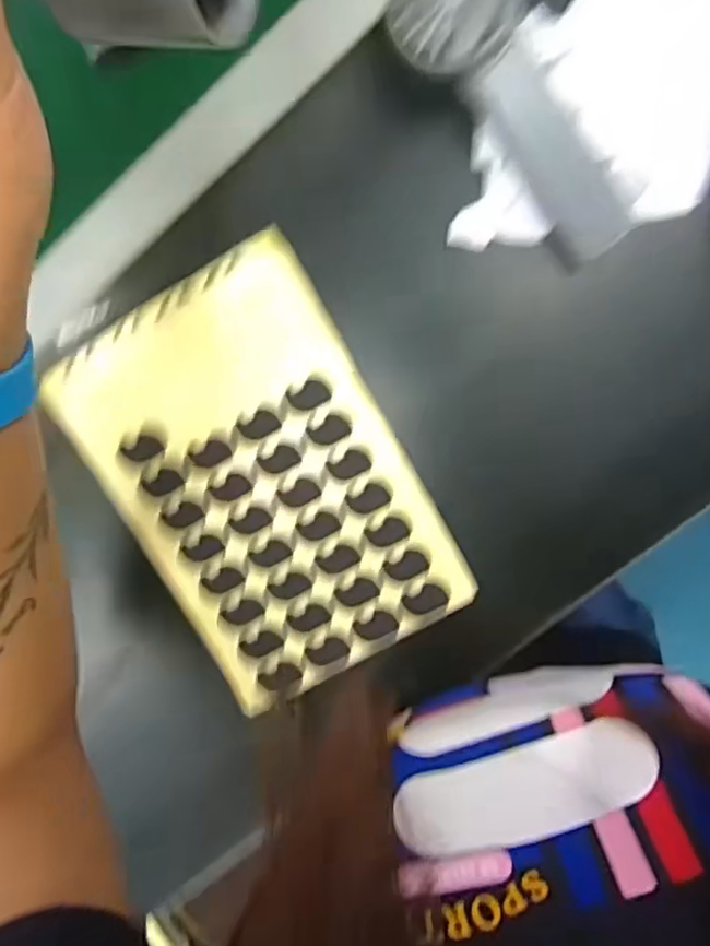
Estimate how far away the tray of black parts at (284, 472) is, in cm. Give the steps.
Edges: (154, 295), (362, 661)
True span ≈ 23.5 cm
Span in pixels = √((362 - 154)² + (661 - 295)²) = 421 px
Focal length ≈ 660 px
Depth = focal length × true span / span in pixels = 660 × 23.5 / 421 = 36.8 cm
